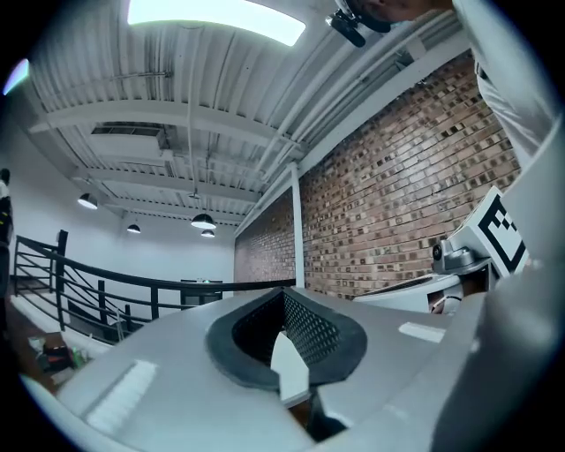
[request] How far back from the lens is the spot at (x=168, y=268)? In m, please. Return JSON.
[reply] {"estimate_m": 4.439}
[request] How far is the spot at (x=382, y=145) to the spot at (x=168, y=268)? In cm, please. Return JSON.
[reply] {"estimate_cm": 716.0}
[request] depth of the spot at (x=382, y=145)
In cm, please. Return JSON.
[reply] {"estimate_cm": 85.5}
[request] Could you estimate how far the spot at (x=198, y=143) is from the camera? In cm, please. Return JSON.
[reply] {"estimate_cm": 180.7}
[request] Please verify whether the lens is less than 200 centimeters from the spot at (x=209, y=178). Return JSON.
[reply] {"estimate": false}
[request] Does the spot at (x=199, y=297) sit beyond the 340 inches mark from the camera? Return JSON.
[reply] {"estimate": false}
